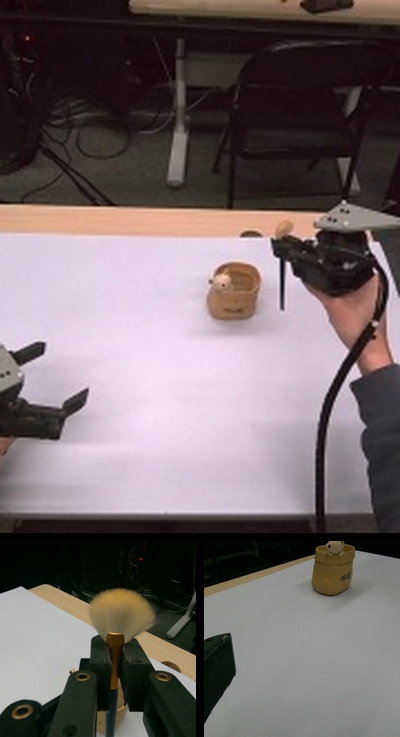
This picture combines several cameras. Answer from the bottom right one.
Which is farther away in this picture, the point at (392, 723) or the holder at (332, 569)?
The holder at (332, 569)
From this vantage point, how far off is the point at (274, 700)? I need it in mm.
179 mm
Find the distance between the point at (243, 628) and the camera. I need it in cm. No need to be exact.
28 cm
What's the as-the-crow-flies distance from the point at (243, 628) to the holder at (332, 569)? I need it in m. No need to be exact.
0.19 m
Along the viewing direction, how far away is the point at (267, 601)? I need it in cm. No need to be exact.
34 cm
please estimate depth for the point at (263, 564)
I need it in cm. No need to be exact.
118 cm
